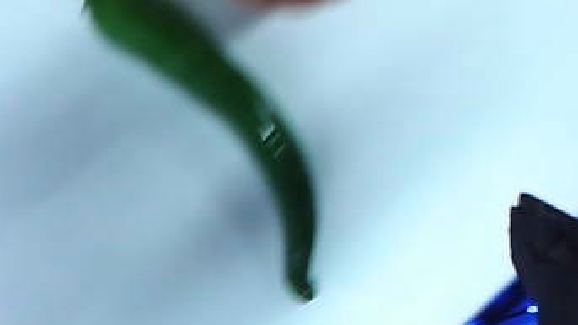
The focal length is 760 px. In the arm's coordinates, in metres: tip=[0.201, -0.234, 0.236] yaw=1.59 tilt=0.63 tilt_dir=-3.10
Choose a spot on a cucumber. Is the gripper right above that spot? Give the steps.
Cucumber: at (209, 101)
Going straight down, the gripper lands at: (264, 258)
Gap right in the image ≈ -0.022 m
Gap up in the image ≈ 0.062 m
Image right, in the arm's axes = (cos(yaw), sin(yaw)) = (cos(1.59), sin(1.59)) = (-0.019, 1.000)
Image up, in the arm's axes = (-sin(yaw), cos(yaw)) = (-1.000, -0.019)
Move = gap right · image right + gap up · image up = -0.022 · (-0.019, 1.000) + 0.062 · (-1.000, -0.019) = (-0.062, -0.023) m
Goal = tip + move = (0.201, -0.234) + (-0.062, -0.023) = (0.139, -0.257) m
Distance to move = √((-0.062)² + (-0.023)²) = 0.066 m
Lined up (within 0.02 m)? 0.066 ≥ 0.02, so no
